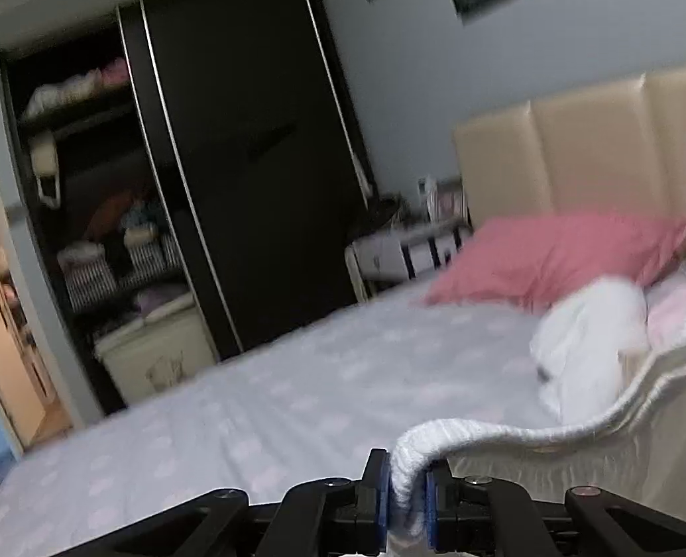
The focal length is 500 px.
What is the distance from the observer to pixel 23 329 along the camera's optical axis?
343.3 cm

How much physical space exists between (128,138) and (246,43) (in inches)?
30.76

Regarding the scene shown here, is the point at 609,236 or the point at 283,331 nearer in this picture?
the point at 609,236

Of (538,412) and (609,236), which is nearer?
(538,412)

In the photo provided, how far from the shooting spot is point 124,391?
2257 millimetres

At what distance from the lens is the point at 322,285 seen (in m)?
2.432

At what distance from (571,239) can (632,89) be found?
0.441 meters

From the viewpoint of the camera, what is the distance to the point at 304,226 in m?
2.393

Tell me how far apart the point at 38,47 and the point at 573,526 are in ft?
9.370

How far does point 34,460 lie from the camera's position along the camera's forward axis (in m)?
1.159

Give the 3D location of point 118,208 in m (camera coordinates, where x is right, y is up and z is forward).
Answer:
(-1.180, 0.387, 2.341)

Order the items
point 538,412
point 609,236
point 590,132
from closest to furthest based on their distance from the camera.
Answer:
point 538,412 → point 609,236 → point 590,132

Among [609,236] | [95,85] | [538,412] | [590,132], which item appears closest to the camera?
[538,412]

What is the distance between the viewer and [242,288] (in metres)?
2.315

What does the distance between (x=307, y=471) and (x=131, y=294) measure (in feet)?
6.062

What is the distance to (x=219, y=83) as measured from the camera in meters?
2.218

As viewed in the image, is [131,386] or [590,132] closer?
[590,132]

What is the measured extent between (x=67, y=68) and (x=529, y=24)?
7.194 ft

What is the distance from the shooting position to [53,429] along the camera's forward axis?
9.687 ft

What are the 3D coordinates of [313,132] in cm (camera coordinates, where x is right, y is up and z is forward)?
(-16.2, 74.0, 239.0)

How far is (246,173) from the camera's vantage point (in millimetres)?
2289

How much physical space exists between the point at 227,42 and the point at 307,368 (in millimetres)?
1818

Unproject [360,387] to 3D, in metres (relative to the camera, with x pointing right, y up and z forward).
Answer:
(0.034, -0.225, 0.990)
